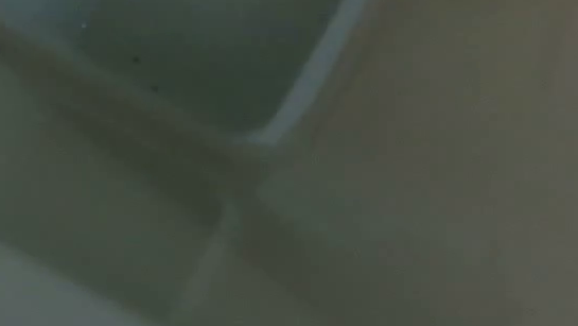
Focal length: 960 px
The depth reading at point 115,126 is 0.14 metres.
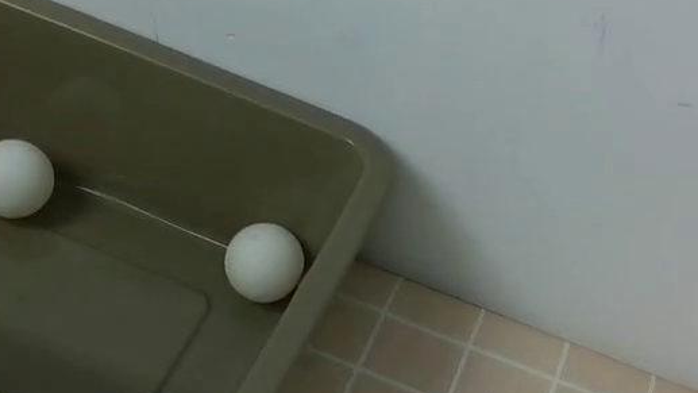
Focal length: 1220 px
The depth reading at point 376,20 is 0.57 metres.
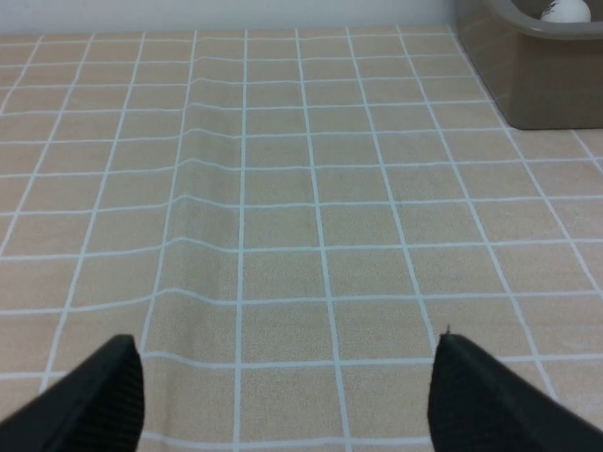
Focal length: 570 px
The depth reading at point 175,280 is 0.30 metres.
